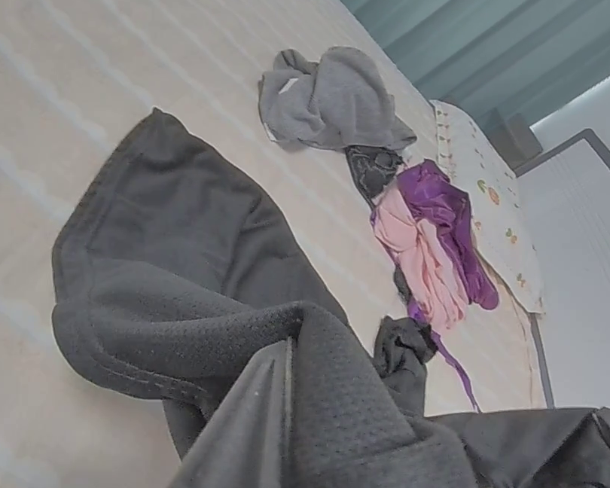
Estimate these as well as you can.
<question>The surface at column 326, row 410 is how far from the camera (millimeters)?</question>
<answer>Maybe 75 mm.</answer>
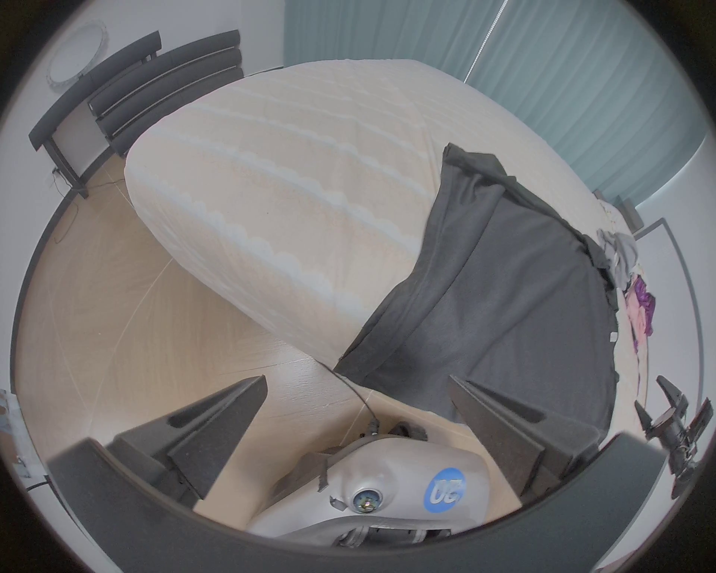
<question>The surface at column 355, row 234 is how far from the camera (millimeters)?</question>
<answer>Maybe 161 mm.</answer>
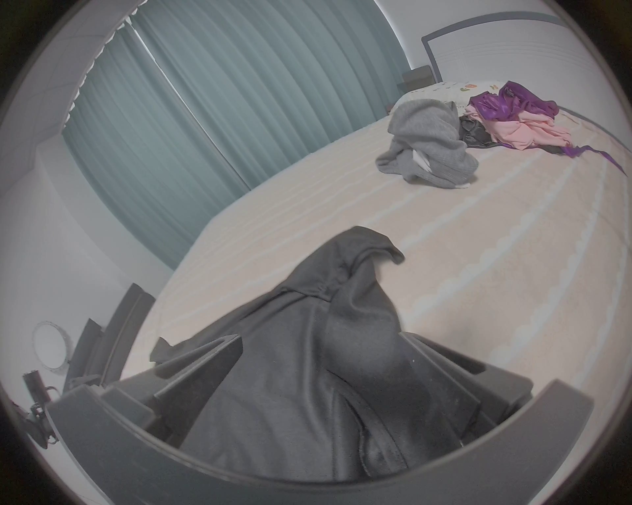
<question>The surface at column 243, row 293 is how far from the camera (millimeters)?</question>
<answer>Maybe 285 mm.</answer>
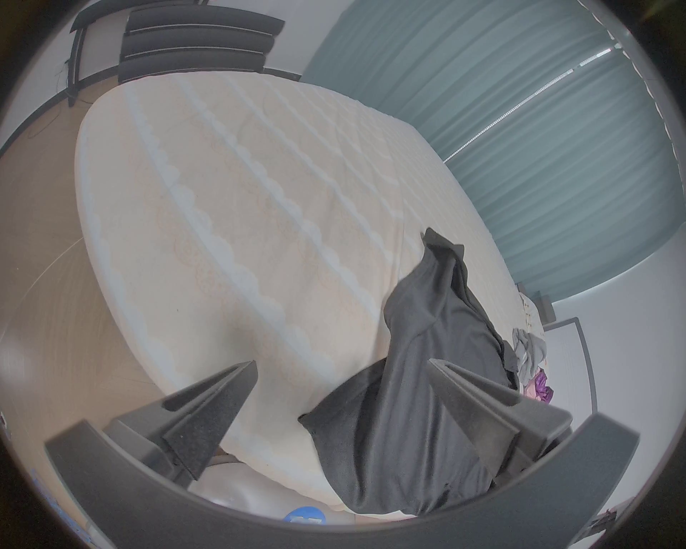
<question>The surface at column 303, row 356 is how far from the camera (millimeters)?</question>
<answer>Maybe 128 mm.</answer>
